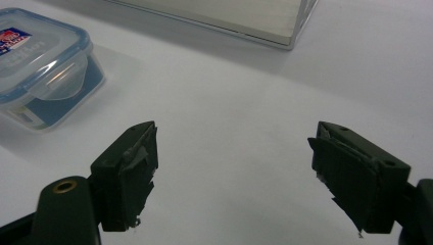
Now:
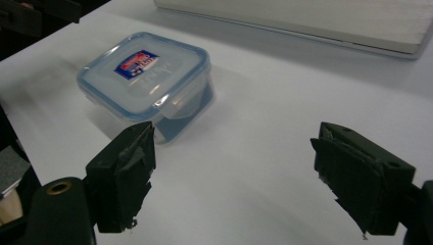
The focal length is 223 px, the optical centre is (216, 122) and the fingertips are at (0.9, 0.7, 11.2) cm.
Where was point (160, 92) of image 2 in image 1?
[28, 72]
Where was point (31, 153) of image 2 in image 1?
out of view
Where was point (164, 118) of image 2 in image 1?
[36, 99]
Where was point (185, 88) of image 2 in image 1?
[58, 68]
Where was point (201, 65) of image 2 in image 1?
[78, 45]
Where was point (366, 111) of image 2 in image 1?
[251, 94]
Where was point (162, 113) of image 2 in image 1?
[32, 94]
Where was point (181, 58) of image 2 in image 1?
[57, 37]
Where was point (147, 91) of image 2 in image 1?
[13, 71]
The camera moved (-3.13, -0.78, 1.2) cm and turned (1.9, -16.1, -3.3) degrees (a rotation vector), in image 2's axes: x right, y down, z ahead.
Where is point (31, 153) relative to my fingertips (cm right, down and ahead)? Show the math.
In image 1: out of view, so can't triangulate
Depth by eye ≈ 24.1 cm
Right of the camera ≈ -20.2 cm
Down from the camera ≈ 3.4 cm
Offset = (right, down, depth) - fingertips = (-20.2, 3.4, 24.1) - (0.9, 0.7, 11.2) = (-21.1, 2.7, 12.9) cm
Would the fingertips close on that exact spot? no
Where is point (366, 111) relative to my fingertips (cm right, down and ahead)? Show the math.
In image 1: (251, 94)
Lens distortion: small
Corrected for the turn = (251, 94) rotated by (-1.9, 16.1, 3.3) degrees = (321, 103)
Shift in x = 321 - 366 = -45 px
Pixels from centre = 321 - 216 = 105 px
Depth = (focal length · move right - pixels from centre · move ahead) / shift = (223 · (-3.13) - 105 · 1.2) / (-45) = (-697.99 - 126) / (-45) = -823.99 / (-45) = 18.3 cm
Right of the camera = (x - centre x) · depth / focal length = (366 - 216) · 18.3 / 223 = 12.3 cm
Down from the camera = (y - centre y) · depth / focal length = (111 - 122) · 18.3 / 223 = -0.9 cm
Offset = (right, down, depth) - fingertips = (12.3, -0.9, 18.3) - (0.9, 0.7, 11.2) = (11.4, -1.6, 7.1) cm
Would the fingertips close on that exact spot? no
